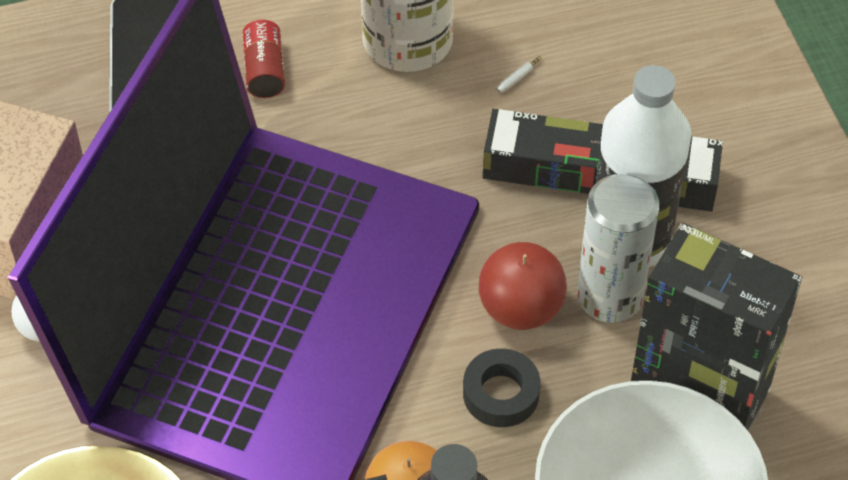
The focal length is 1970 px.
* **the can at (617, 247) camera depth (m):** 1.46
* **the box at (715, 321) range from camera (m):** 1.38
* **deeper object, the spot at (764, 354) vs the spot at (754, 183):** spot at (754, 183)
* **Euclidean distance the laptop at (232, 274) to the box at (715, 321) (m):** 0.40
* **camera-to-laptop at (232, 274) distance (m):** 1.57
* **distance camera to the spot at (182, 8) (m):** 1.48
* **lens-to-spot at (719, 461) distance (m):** 1.45
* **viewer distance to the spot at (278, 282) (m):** 1.56
